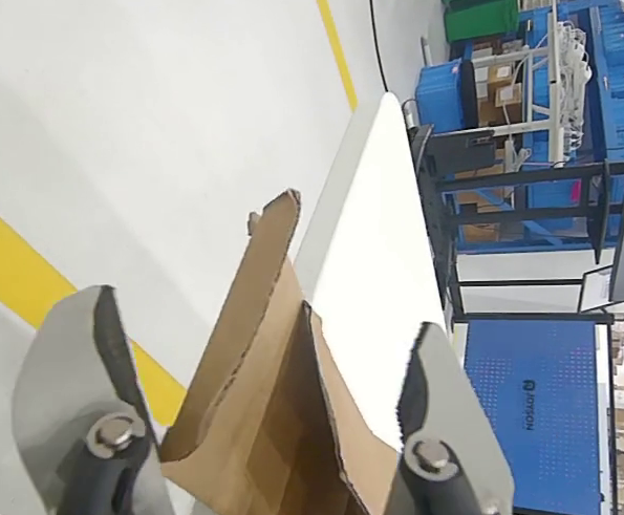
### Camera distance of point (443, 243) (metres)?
2.95 m

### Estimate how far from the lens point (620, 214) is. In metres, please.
2.47 m

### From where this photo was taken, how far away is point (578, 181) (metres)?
2.66 m

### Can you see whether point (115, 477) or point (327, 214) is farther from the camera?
point (327, 214)

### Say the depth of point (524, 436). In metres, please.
3.36 m

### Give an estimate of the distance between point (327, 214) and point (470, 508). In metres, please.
0.17 m

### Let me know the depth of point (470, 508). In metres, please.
0.08 m

